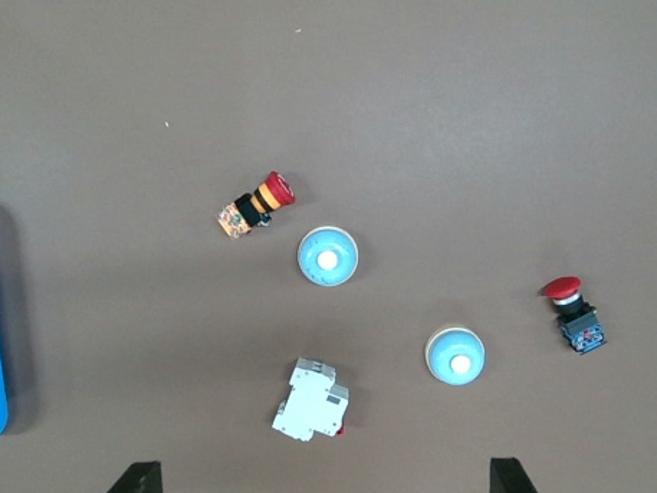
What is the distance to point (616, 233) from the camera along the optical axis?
1.903ft

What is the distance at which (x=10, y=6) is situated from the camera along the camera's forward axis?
592mm

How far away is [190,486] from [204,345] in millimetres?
170

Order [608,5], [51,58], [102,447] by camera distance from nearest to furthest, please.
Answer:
[608,5] < [51,58] < [102,447]

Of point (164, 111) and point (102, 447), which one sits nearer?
point (164, 111)

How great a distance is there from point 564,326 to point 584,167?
0.171 m

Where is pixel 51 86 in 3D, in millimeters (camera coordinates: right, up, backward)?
(-287, 165, -598)

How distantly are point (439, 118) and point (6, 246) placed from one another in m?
0.484

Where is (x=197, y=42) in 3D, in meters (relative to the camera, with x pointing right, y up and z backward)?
(-0.133, 0.208, -0.585)

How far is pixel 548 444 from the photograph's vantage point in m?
0.610

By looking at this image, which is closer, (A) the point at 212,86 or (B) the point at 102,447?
(A) the point at 212,86

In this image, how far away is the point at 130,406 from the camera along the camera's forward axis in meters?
0.632

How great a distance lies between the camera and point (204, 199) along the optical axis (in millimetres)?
602

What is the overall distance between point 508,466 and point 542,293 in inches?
19.39

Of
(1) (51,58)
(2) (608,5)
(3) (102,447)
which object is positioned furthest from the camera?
(3) (102,447)

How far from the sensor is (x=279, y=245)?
0.603m

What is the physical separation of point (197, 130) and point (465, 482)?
1.611 feet

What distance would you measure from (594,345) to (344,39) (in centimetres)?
41.3

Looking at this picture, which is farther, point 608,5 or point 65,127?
point 65,127

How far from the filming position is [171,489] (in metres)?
0.641

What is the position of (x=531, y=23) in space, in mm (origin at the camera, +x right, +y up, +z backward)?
(207, 228, -563)

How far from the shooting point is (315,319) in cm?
61.0

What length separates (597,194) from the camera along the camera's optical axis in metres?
0.577
